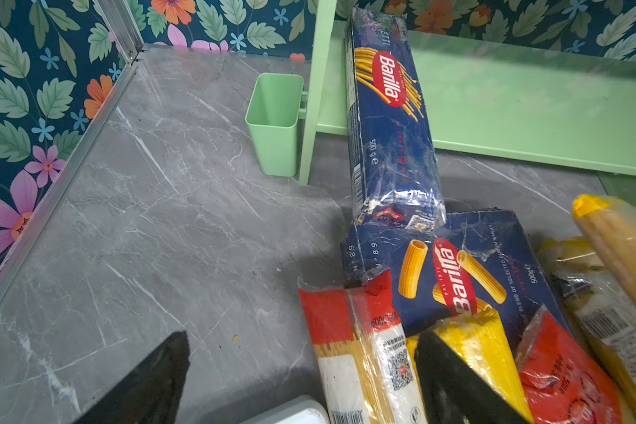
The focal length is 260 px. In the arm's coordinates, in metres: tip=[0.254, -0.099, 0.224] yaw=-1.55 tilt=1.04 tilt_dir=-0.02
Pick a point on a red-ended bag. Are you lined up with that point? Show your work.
Red-ended bag: pixel (367, 350)
Where the gripper would land if lowered straight down: (287, 369)
Error right in the image ≈ 0.061 m
Error up in the image ≈ 0.010 m
Image right, in the arm's axes = (cos(yaw), sin(yaw)) = (cos(-1.55), sin(-1.55)) = (0.021, -1.000)
Image up, in the arm's axes = (-sin(yaw), cos(yaw)) = (1.000, 0.021)
Move = error right × image right + error up × image up = 0.061 × (0.021, -1.000) + 0.010 × (1.000, 0.021) = (0.011, -0.061) m
Target = tip + move = (0.254, -0.099) + (0.011, -0.061) = (0.265, -0.160) m
Length of the move = √(0.011² + (-0.061)²) = 0.062 m
Lined up (within 0.02 m)? 0.062 ≥ 0.02, so no
